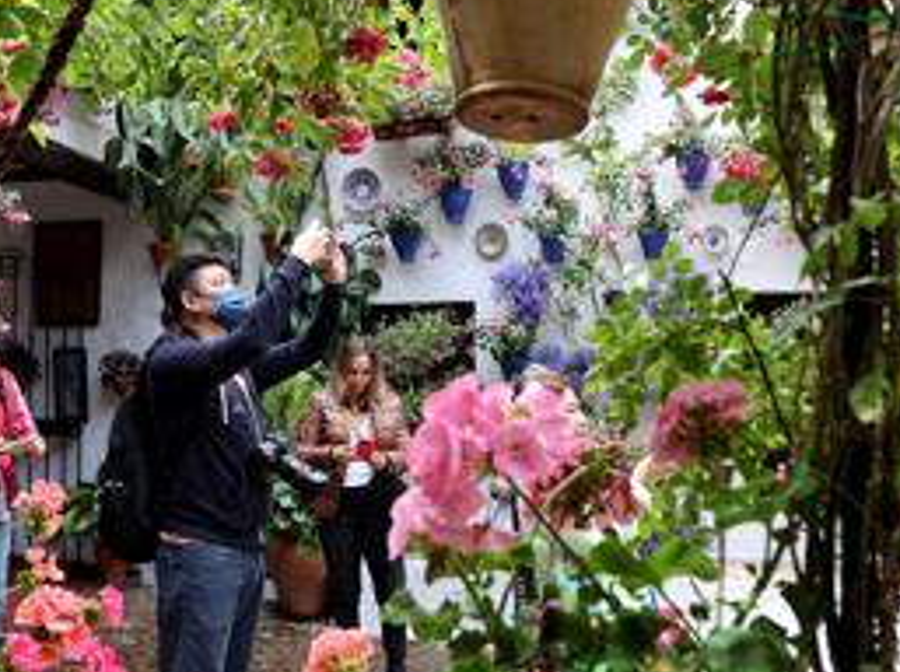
1. Distance of the black backpack at pixel (127, 481) from the lens?
4.15 meters
2. what is distance of the man in black jacket at pixel (222, 470) to the camera
4.16 meters
